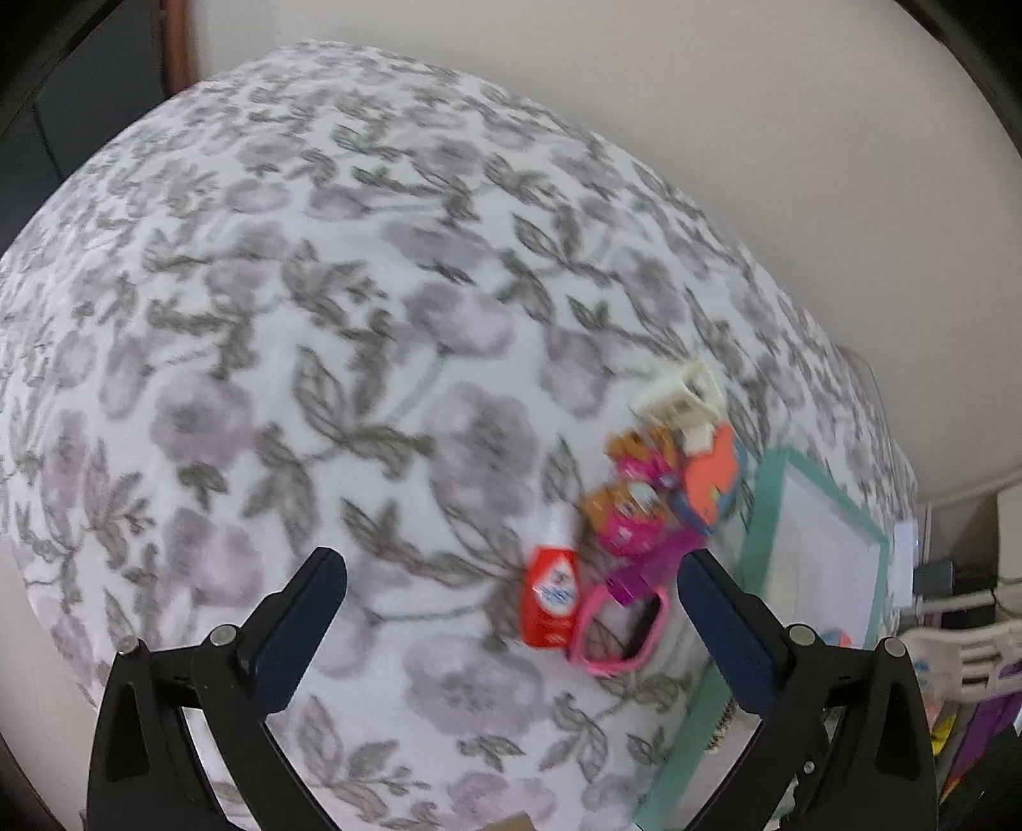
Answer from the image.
Which one is more distant from the lens: the floral bedsheet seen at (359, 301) or the red bottle?
=> the floral bedsheet
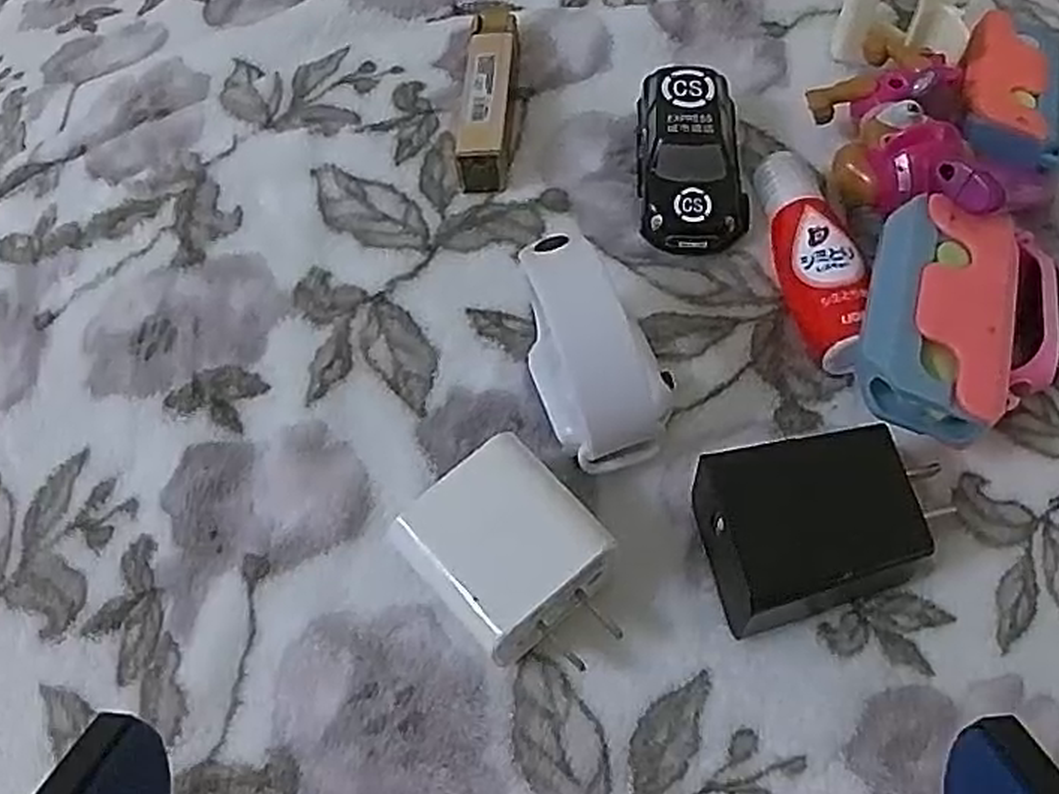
Which one is more distant from the lens: the black charger block seen at (818, 522) or the red-and-white small bottle?
=> the red-and-white small bottle
